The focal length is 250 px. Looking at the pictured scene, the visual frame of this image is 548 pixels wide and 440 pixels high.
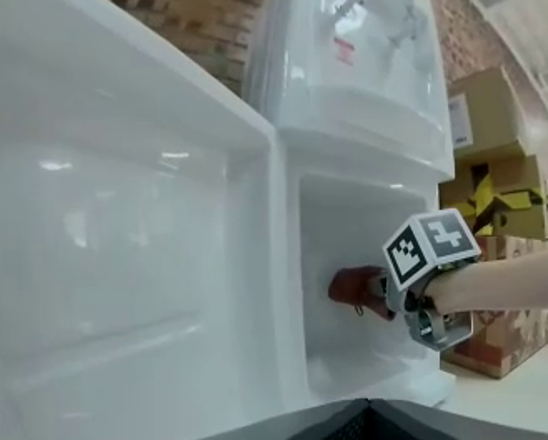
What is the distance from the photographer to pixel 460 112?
0.53 m

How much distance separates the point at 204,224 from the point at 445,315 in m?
0.28

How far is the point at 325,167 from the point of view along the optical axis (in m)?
0.31

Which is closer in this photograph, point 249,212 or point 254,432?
point 254,432

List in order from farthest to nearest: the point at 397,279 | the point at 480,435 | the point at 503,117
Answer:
the point at 503,117 > the point at 397,279 > the point at 480,435

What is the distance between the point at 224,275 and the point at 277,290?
5.1cm

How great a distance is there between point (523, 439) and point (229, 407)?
0.733 feet

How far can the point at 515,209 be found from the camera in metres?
0.46

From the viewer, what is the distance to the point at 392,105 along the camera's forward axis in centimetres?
27.7

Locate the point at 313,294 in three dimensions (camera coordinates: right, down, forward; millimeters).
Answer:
(68, 135, 449)

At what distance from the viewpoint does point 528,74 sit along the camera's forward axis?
2.03 m

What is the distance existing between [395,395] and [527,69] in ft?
13.39

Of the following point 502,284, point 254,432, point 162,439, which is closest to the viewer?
point 254,432

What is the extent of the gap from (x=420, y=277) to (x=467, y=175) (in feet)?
1.84

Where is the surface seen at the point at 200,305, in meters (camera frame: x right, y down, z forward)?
(-0.061, 0.065, 0.202)

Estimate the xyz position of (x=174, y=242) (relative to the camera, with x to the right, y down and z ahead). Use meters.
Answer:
(-0.074, 0.015, 0.195)

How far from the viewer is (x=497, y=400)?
0.781ft

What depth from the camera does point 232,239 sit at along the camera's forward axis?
23.5 cm

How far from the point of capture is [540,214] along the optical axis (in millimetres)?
405

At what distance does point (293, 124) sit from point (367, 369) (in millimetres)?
380

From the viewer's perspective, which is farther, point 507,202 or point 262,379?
point 507,202

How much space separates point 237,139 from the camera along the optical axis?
23.3cm

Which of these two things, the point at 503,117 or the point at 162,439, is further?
the point at 503,117
